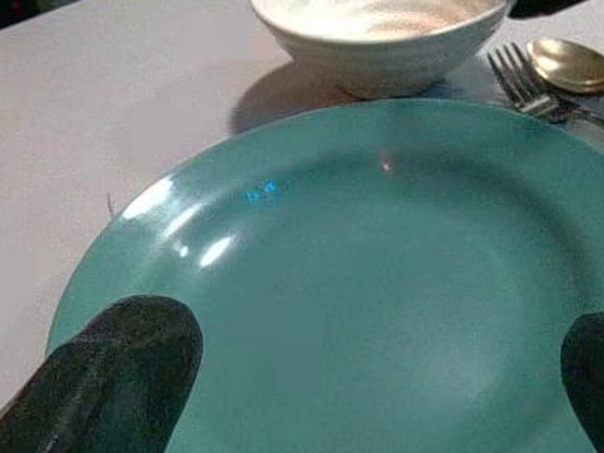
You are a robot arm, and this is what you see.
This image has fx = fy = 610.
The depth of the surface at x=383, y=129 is 284 millimetres.
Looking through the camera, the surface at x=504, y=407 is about 183 millimetres away.
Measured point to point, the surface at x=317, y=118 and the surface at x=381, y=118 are 30 millimetres apart.
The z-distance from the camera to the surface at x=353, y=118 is 289 millimetres.
